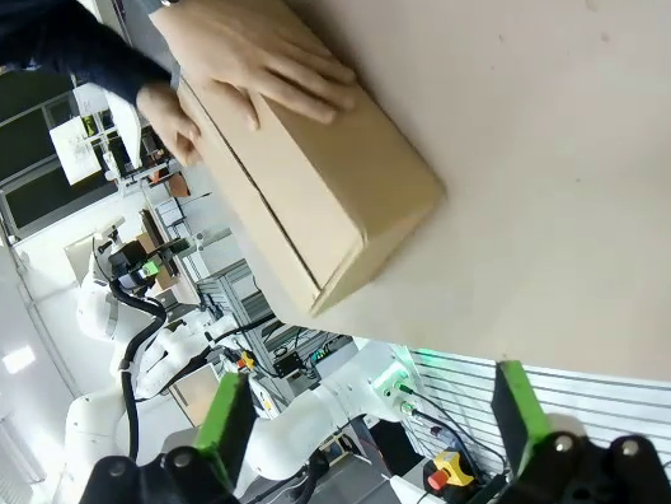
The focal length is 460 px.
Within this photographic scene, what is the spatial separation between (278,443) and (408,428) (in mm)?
438

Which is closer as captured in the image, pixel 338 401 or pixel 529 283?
pixel 529 283

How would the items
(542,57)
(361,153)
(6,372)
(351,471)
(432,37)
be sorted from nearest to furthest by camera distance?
1. (542,57)
2. (432,37)
3. (361,153)
4. (6,372)
5. (351,471)

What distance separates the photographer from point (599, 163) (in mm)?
270

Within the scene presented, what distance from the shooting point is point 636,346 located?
304mm

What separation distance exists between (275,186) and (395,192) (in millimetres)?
125

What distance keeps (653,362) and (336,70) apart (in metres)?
0.38

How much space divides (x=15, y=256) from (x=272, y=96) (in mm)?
5697

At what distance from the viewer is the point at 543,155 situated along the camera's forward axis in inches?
12.08

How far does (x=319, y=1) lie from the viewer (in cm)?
42.7

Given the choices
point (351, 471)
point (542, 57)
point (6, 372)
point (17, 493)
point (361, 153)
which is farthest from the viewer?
point (351, 471)

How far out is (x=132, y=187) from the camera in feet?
17.24

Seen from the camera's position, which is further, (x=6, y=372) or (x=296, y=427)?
(x=6, y=372)

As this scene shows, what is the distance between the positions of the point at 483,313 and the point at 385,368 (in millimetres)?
527

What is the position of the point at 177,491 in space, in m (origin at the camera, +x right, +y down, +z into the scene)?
(-0.037, 0.055, 0.092)

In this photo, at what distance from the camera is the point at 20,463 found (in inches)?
98.27

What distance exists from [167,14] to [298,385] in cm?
245.6

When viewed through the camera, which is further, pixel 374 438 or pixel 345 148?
pixel 374 438

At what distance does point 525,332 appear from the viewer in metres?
0.41

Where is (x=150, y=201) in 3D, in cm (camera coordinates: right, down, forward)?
(-226.4, -60.9, 528.4)

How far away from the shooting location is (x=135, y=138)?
1.78 m

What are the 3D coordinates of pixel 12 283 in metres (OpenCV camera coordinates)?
(-3.719, 0.360, 4.349)

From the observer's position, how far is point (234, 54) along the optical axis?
15.16 inches
